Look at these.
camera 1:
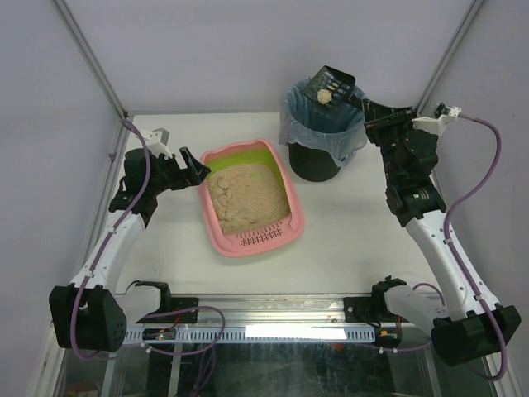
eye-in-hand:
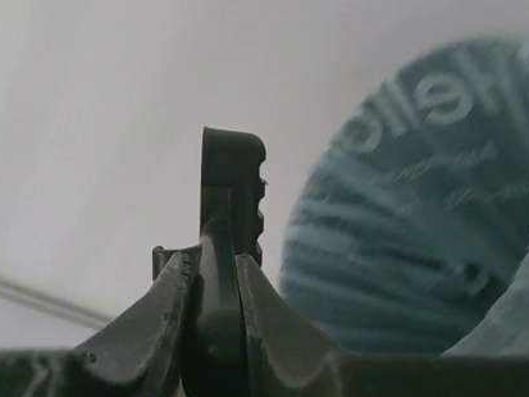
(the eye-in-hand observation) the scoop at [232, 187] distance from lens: 201 mm.
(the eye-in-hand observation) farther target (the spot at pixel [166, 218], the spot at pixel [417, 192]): The spot at pixel [166, 218].
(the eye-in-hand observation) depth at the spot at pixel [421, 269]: 434 mm.
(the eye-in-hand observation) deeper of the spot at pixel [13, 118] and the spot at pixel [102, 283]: The spot at pixel [102, 283].
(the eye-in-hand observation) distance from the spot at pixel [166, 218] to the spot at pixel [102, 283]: 239 mm.
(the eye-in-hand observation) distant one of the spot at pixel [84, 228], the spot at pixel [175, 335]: The spot at pixel [84, 228].
